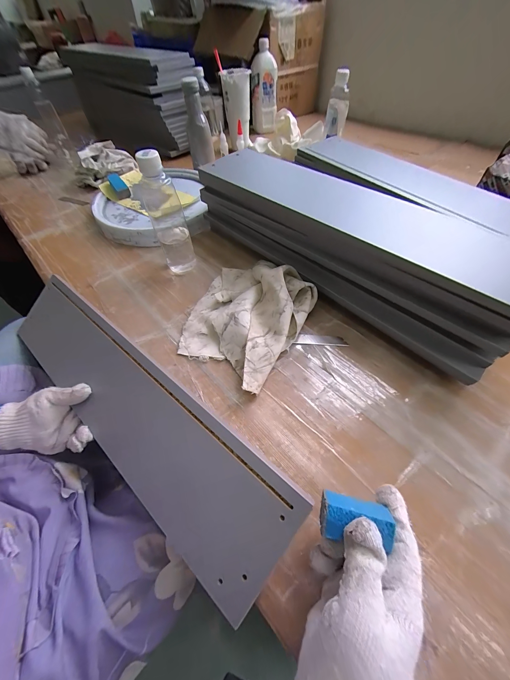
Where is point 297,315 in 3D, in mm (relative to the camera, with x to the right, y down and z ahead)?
(65, -38, 378)

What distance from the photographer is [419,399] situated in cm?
33.6

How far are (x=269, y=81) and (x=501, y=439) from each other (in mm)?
1095

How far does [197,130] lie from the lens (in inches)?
25.32

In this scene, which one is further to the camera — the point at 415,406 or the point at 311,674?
the point at 415,406

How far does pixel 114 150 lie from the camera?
687 millimetres

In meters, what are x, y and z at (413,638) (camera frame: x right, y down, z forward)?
(0.099, 0.187, 0.157)

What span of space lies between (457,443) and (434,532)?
10.7cm

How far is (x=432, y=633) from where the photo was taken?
0.698 feet

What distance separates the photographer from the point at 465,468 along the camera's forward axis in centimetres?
28.4

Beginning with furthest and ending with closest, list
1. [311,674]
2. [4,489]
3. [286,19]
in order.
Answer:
1. [286,19]
2. [4,489]
3. [311,674]

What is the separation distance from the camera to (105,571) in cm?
29.2

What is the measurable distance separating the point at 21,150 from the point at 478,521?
4.111ft

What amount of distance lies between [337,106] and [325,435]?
0.828 metres

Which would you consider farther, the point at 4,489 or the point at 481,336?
the point at 4,489

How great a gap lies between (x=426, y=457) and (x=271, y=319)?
257 millimetres

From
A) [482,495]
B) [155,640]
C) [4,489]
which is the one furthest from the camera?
[4,489]

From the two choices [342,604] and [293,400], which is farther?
[293,400]

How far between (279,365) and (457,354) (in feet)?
0.771

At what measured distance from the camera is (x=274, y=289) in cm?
38.6

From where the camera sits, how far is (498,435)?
0.302 meters

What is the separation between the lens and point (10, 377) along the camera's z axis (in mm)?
432

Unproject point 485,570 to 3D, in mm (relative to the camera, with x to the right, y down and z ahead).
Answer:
(217, 218, 236)
